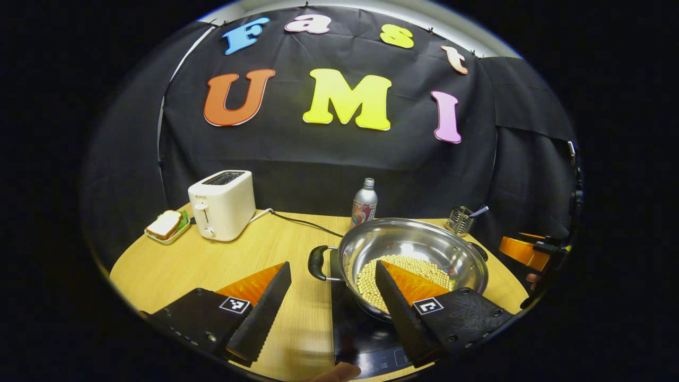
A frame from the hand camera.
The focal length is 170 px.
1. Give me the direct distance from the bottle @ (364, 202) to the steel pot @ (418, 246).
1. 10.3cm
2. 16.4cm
2.
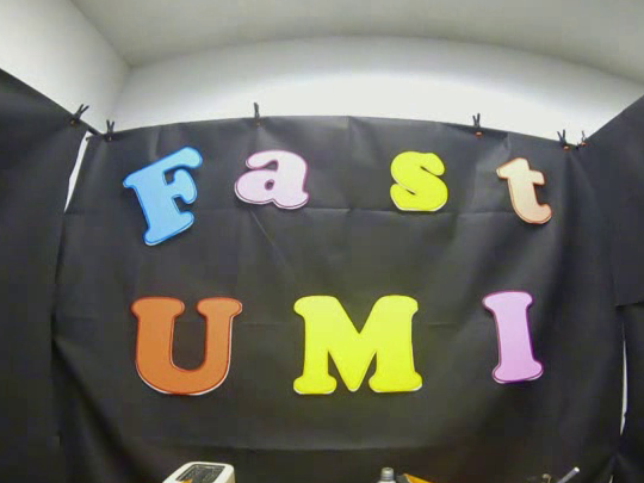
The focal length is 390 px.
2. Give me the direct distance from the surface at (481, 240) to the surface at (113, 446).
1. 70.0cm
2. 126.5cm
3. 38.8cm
2.
